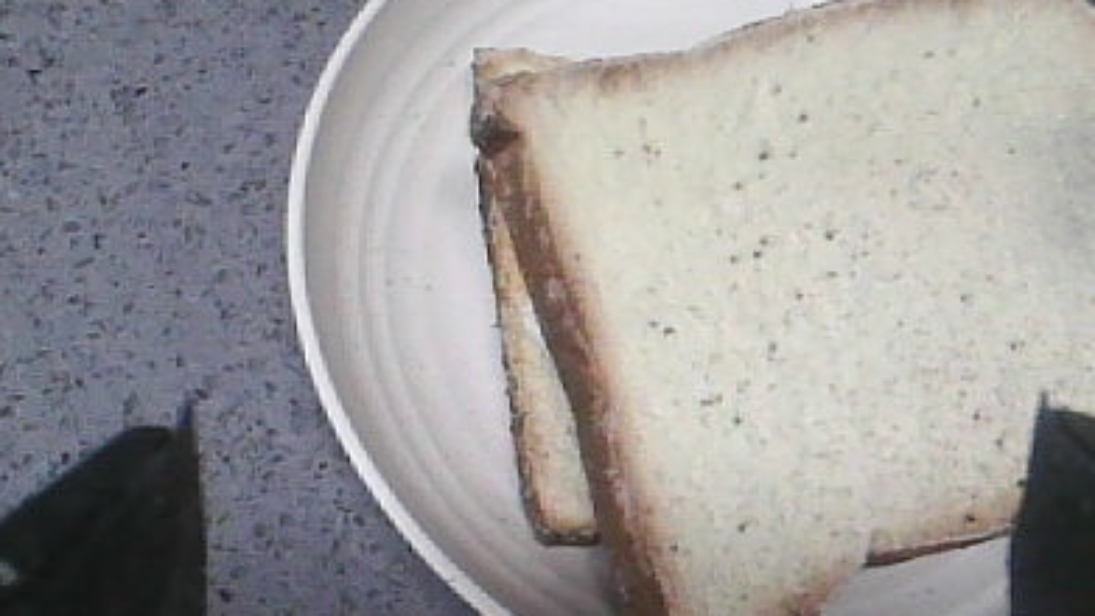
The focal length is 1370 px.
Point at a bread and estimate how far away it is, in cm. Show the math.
Location: (821, 242)
Endpoints: (787, 17), (957, 542)
Size in pixels = √((957 − 787)² + (542 − 17)²) = 552 px
Real size ≈ 10.3 cm
Distance from the camera = focal length × real size ÷ size in pixels = 1370 × 10.3 ÷ 552 = 25.6 cm
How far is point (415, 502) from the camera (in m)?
0.253
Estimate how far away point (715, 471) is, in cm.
24.1
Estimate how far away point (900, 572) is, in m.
0.276
